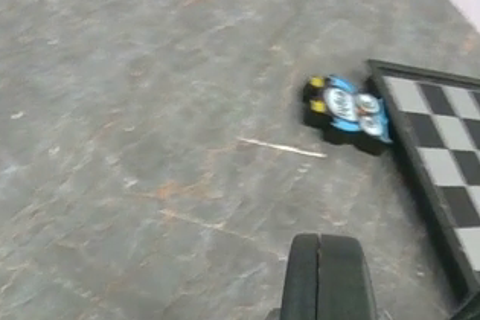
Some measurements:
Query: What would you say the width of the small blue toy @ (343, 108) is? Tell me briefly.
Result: About 0.072m across.
